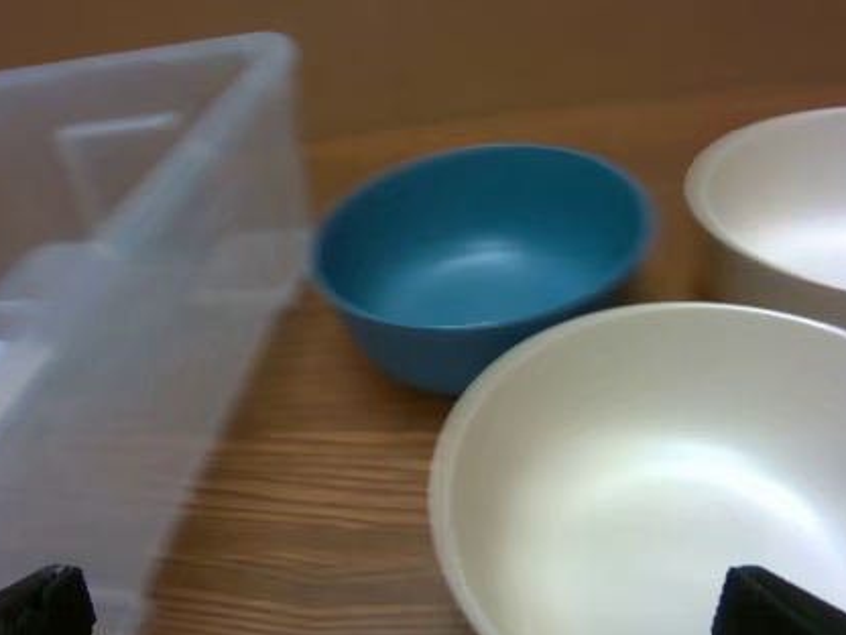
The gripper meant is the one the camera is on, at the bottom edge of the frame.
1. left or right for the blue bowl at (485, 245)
right
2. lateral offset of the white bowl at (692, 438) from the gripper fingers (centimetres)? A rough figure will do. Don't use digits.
right by twelve centimetres
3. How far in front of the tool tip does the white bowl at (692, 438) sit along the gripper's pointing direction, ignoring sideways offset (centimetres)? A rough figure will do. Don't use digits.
sixteen centimetres
